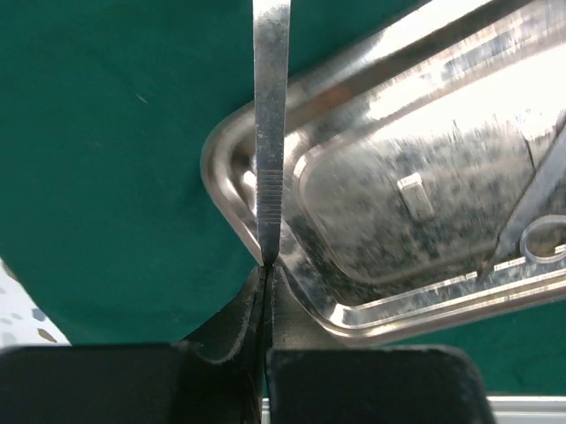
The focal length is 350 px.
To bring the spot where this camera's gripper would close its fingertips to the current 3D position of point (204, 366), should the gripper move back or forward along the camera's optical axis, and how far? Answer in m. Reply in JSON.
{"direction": "back", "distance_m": 0.108}

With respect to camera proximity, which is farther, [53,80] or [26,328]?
[26,328]

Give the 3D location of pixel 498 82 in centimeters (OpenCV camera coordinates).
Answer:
(8.9, -5.6, 14.5)

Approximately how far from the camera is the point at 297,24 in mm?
146

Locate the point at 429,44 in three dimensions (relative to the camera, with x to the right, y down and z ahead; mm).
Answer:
(58, -71, 142)

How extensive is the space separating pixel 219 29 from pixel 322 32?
45mm

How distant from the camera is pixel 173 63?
162 mm

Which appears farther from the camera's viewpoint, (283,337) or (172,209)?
(172,209)

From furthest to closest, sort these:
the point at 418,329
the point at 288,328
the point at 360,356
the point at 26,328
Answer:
the point at 26,328, the point at 418,329, the point at 288,328, the point at 360,356

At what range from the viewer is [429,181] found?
0.171 metres

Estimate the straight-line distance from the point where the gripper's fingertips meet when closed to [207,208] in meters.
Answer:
0.071

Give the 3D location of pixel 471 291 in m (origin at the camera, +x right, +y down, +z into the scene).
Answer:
(0.106, 0.044, 0.198)

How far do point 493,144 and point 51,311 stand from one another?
0.330 m

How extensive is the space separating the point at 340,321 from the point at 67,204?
19.1cm

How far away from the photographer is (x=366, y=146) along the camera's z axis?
6.62 inches

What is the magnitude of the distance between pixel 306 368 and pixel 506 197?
174mm

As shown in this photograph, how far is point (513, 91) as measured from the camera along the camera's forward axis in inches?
5.72

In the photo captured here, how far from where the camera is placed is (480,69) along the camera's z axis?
0.143 metres

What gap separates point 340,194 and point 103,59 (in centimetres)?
13.6

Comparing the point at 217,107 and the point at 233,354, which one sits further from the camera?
the point at 217,107

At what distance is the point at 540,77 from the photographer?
141mm

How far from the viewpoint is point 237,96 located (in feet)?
0.543

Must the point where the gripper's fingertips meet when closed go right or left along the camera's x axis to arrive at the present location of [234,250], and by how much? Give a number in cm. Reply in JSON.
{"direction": "left", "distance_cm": 2.5}

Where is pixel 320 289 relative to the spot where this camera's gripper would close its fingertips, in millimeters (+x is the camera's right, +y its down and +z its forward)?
(28, 23, 69)

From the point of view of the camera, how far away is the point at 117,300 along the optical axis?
255 millimetres

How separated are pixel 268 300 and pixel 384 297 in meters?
0.129

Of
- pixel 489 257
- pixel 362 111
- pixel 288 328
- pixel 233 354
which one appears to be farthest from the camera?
pixel 489 257
